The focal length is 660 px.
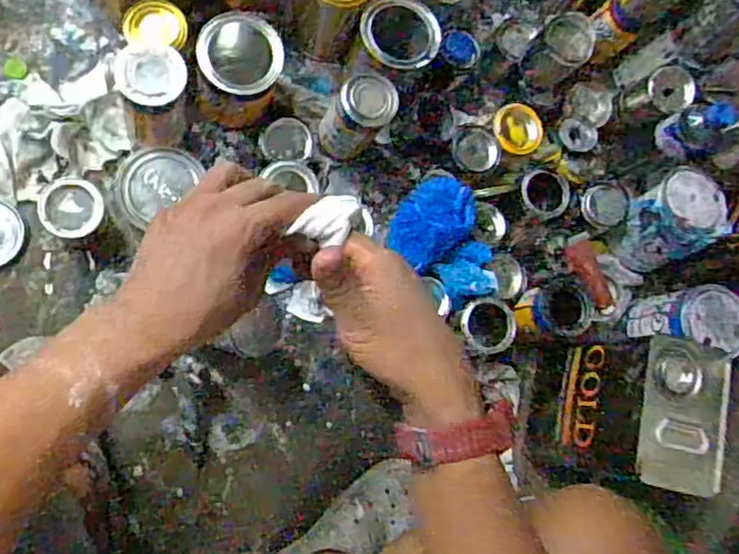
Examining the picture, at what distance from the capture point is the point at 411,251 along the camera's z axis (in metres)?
0.858

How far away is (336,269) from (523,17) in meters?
0.730

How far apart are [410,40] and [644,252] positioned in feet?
1.389

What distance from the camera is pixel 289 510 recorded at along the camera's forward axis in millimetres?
830

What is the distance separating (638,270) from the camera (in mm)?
926

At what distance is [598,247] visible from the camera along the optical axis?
948 millimetres

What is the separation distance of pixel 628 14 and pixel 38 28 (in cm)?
80.2

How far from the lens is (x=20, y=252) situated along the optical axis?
804mm

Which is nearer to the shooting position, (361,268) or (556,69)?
(361,268)

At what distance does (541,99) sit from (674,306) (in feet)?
1.104

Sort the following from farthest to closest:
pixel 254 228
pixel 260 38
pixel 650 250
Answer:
1. pixel 650 250
2. pixel 260 38
3. pixel 254 228

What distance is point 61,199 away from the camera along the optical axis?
772 millimetres

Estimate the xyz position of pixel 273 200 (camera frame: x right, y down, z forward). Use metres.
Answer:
(-0.065, -0.052, 0.440)

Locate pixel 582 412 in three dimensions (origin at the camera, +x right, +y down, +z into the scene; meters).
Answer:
(0.261, 0.168, 0.827)

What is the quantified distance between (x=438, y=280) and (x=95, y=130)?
0.490m

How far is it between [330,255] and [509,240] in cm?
57.4

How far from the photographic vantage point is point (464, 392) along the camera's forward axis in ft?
1.361

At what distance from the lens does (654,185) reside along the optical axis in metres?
0.906

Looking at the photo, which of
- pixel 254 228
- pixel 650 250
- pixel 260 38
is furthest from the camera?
pixel 650 250

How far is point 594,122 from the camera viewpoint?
3.151 feet

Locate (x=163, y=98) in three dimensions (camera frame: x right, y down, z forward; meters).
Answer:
(-0.223, -0.193, 0.695)

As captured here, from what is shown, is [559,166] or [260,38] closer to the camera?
[260,38]

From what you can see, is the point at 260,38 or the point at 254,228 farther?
the point at 260,38
